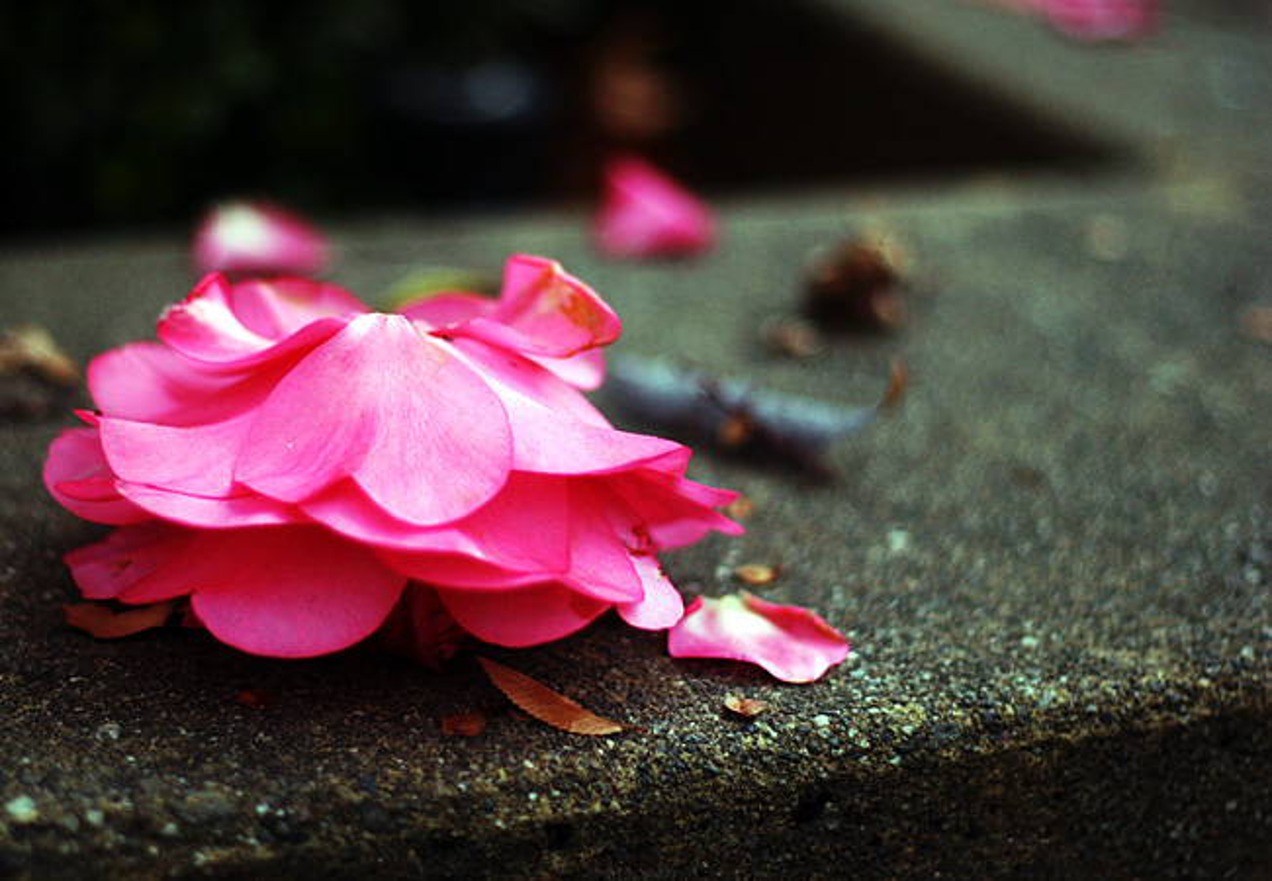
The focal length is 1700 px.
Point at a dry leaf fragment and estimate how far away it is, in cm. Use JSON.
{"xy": [546, 701], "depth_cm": 23.4}
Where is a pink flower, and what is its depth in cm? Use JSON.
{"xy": [374, 468], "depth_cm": 21.1}
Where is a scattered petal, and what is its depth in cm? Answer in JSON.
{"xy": [758, 637], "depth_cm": 24.9}
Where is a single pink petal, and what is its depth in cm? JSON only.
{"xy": [278, 588], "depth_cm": 21.7}
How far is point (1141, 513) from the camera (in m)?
0.308
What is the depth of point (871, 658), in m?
0.255
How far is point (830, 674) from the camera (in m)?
0.250
